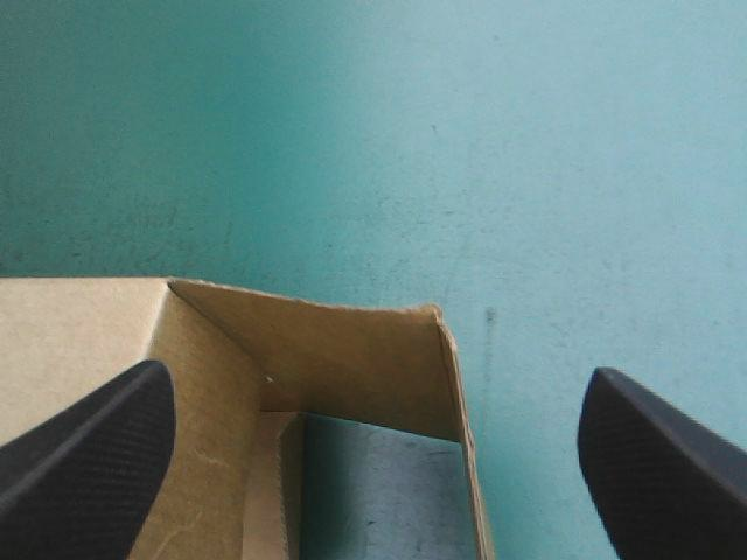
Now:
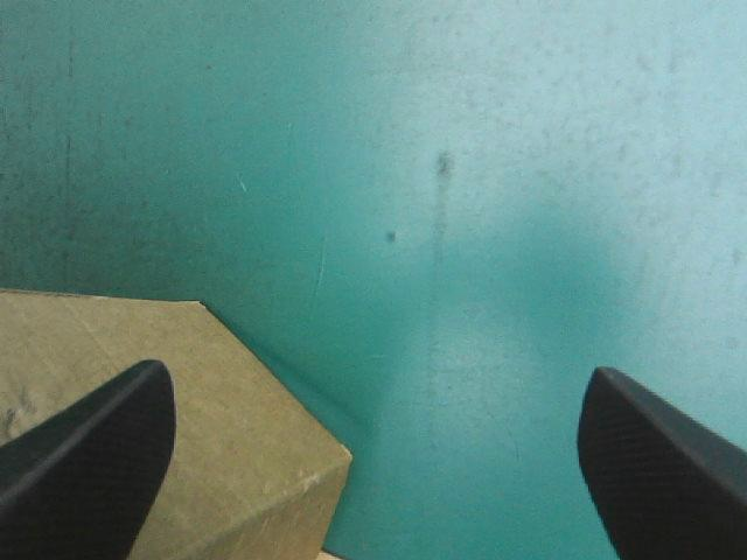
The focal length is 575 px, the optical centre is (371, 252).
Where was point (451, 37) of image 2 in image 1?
[493, 242]
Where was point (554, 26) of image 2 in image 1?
[555, 241]
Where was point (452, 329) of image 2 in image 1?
[496, 429]
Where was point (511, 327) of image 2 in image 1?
[538, 427]
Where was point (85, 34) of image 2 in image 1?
[243, 220]
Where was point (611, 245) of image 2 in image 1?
hidden
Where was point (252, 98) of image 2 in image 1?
[360, 267]
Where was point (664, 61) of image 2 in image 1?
[619, 265]
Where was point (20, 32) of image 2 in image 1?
[191, 214]
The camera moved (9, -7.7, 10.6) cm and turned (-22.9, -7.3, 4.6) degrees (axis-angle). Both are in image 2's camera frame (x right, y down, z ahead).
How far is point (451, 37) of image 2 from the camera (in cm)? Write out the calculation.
Same point in image 1: (493, 242)
Lens distortion: small
Without the rotation = (493, 242) rotated by (22.9, 7.3, -4.6) degrees = (578, -23)
Shift in x = 578 - 451 = 127 px
Pixels from centre = 578 - 371 = 207 px
Depth = (focal length × move right - pixels from centre × move ahead) / shift = (575 × 9 - 207 × 10.6) / 127 = (5175 - 2194.2) / 127 = 2980.8 / 127 = 23.5 cm
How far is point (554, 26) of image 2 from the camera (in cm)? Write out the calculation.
Same point in image 1: (555, 241)
Lens distortion: small
Without the rotation = (555, 241) rotated by (22.9, 7.3, -4.6) degrees = (653, -33)
Shift in x = 653 - 554 = 99 px
Pixels from centre = 653 - 371 = 282 px
Depth = (focal length × move right - pixels from centre × move ahead) / shift = (575 × 9 - 282 × 10.6) / 99 = (5175 - 2989.2) / 99 = 2185.8 / 99 = 22.1 cm
